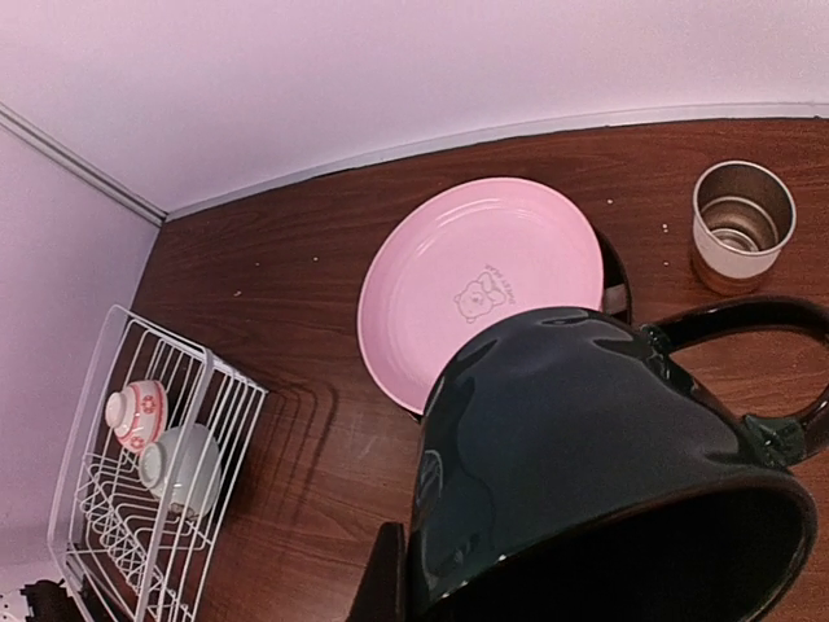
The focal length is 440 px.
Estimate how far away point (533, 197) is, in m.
0.331
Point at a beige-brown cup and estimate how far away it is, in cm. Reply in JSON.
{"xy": [744, 206], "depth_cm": 27.5}
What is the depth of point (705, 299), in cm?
30.5
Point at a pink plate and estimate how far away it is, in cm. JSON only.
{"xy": [501, 246], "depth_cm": 34.5}
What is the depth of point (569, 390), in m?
0.079
